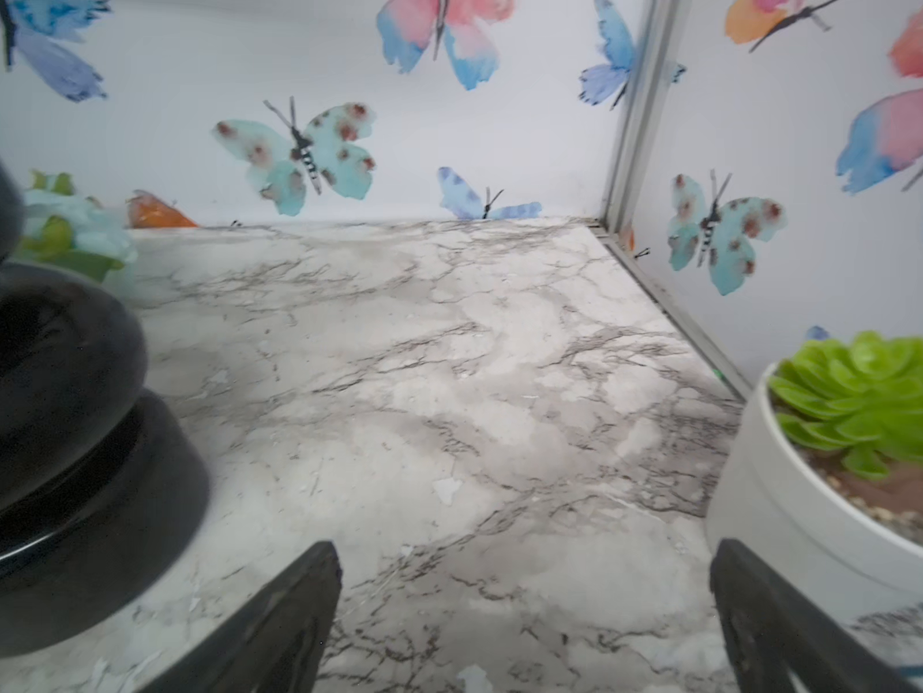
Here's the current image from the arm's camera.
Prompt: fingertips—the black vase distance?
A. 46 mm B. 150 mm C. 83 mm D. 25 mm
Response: B

